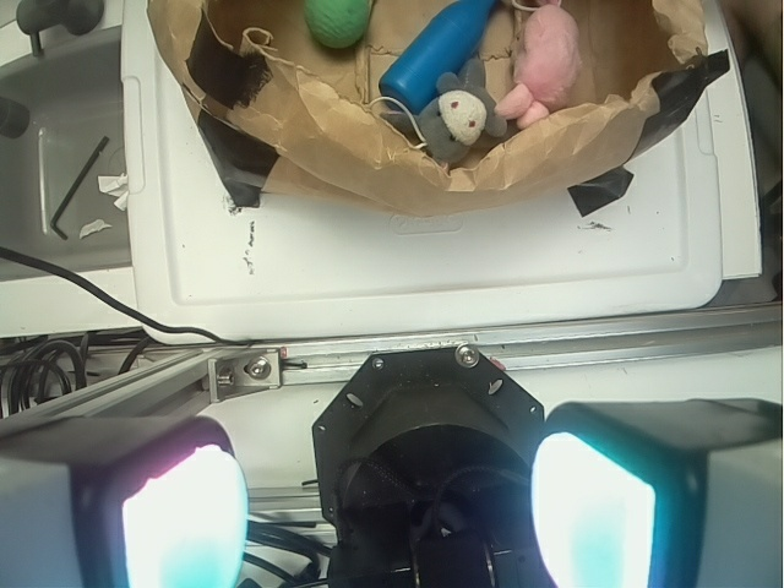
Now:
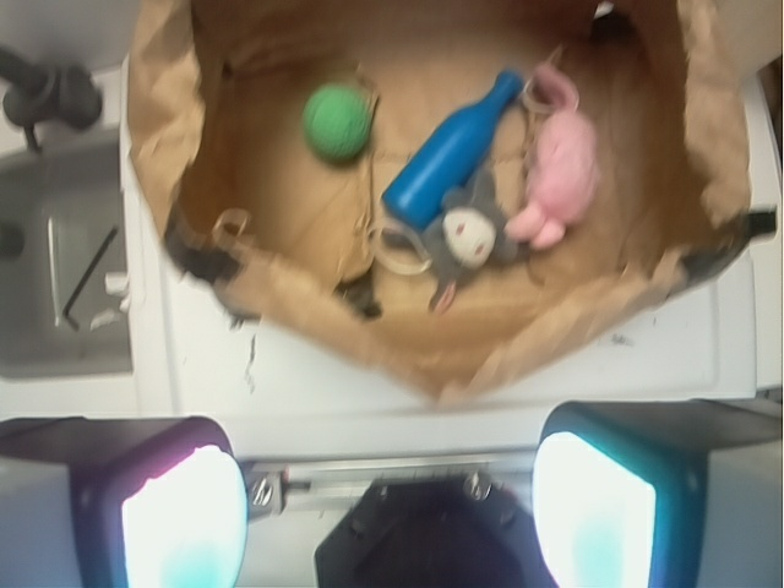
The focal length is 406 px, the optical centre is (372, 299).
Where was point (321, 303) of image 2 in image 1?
[340, 106]
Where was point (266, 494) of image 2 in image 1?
[265, 370]
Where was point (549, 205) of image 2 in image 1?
[535, 84]
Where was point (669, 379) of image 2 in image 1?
[638, 262]
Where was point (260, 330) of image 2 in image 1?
[260, 213]
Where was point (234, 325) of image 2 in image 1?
[234, 209]
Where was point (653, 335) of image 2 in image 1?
[624, 222]
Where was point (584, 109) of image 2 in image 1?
[567, 9]
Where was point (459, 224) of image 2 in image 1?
[454, 101]
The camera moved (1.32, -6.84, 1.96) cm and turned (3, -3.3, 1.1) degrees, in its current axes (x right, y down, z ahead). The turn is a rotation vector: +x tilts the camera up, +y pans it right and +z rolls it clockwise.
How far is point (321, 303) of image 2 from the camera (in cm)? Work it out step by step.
Match in image 1: (340, 106)
Lens distortion: small
Corrected for the turn = (340, 106) rotated by (-3, 3.3, -1.1) degrees = (361, 132)
Disparity in y = 132 - 303 = -171 px
Pixels from centre = 132 - 299 = -167 px
Depth = (focal length * move down - pixels from centre * move ahead) / disparity = (406 * (-6.84) - (-167) * 1.96) / (-171) = (-2777.04 - (-327.32)) / (-171) = -2449.72 / (-171) = 14.3 cm
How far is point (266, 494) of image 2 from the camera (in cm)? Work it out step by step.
Match in image 1: (265, 370)
Lens distortion: small
Corrected for the turn = (265, 370) rotated by (-3, 3.3, -1.1) degrees = (290, 393)
Disparity in y = 393 - 494 = -101 px
Pixels from centre = 393 - 299 = 94 px
Depth = (focal length * move down - pixels from centre * move ahead) / disparity = (406 * (-6.84) - 94 * 1.96) / (-101) = (-2777.04 - 184.24) / (-101) = -2961.28 / (-101) = 29.3 cm
